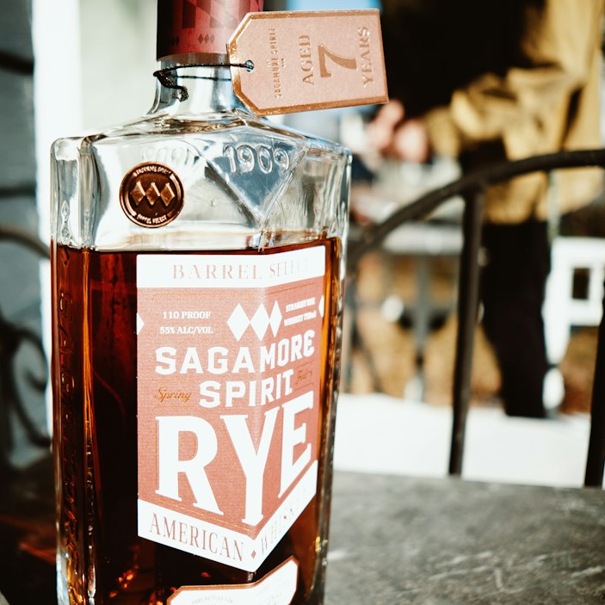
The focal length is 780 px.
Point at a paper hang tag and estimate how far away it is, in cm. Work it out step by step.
Location: (308, 60)
Opposite edges: (230, 62), (383, 58)
Size in pixels = √((383 − 230)² + (62 − 58)²) = 153 px
Physical size ≈ 5.2 cm
Depth = focal length × physical size ÷ size in pixels = 780 × 5.2 ÷ 153 = 26.5 cm
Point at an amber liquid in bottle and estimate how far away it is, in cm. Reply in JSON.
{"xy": [114, 459], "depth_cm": 25.4}
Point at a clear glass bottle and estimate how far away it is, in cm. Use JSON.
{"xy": [194, 336], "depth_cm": 24.2}
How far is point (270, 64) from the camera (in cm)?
26.1
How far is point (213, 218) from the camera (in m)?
0.27
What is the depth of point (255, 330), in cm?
24.5
